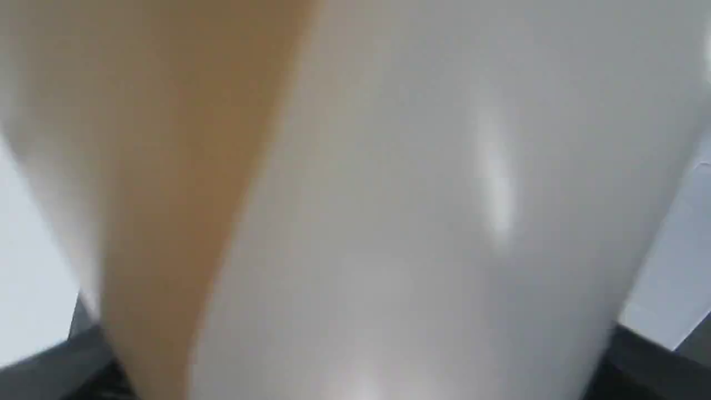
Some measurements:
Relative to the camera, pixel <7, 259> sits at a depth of 37.1 cm.
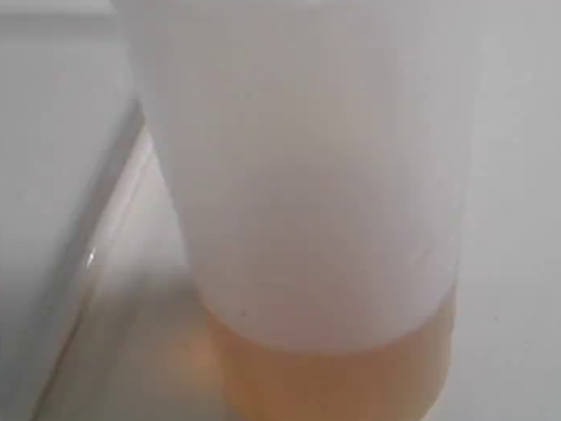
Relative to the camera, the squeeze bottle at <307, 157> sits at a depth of 12.7 cm.
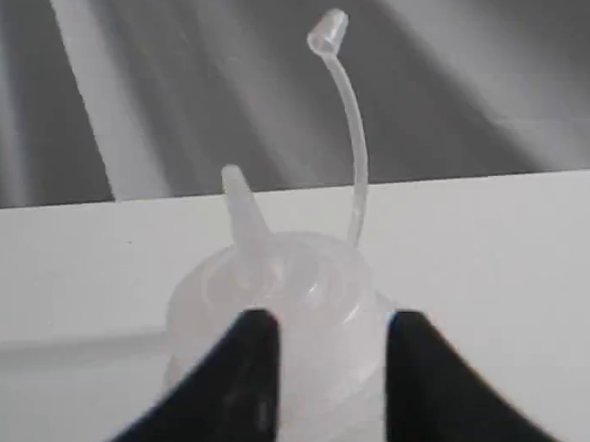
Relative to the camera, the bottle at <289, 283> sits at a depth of 49.0 cm.
